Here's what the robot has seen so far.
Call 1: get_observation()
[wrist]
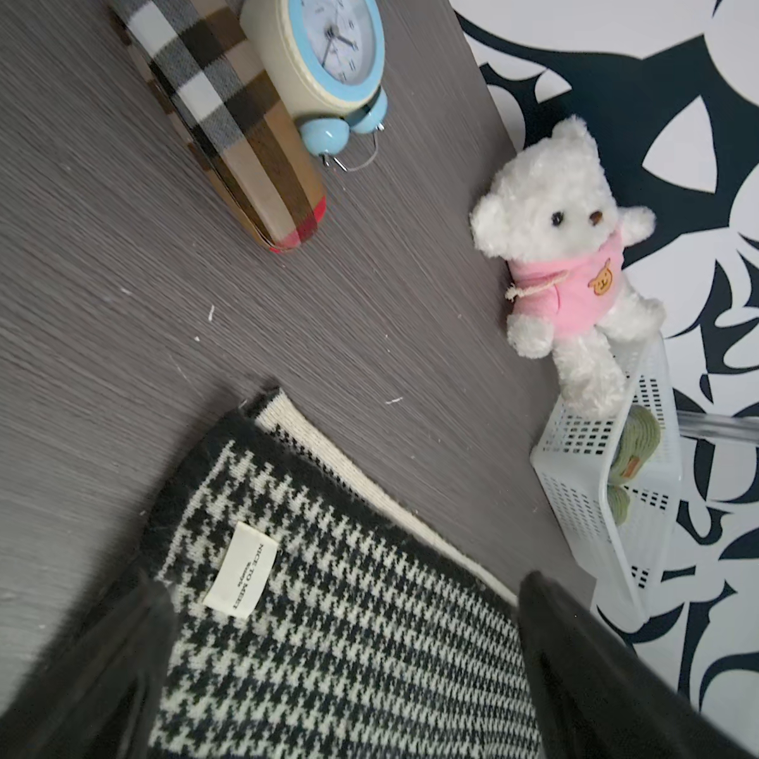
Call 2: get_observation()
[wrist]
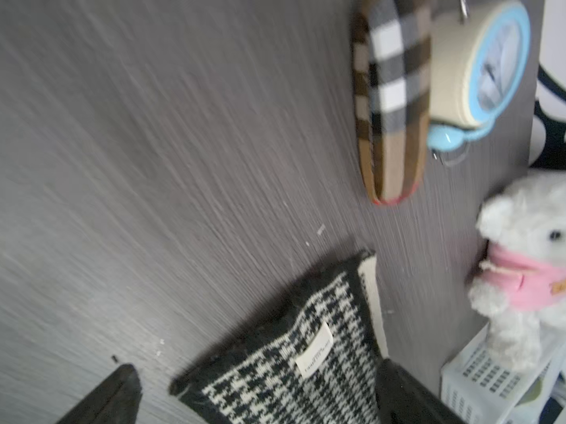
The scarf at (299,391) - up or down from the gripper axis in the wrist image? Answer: down
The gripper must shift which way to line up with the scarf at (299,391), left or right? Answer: right
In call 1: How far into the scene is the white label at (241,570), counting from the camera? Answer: 28.8 cm
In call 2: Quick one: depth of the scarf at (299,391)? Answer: 27.7 cm
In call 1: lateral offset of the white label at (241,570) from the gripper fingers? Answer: left by 6.4 cm
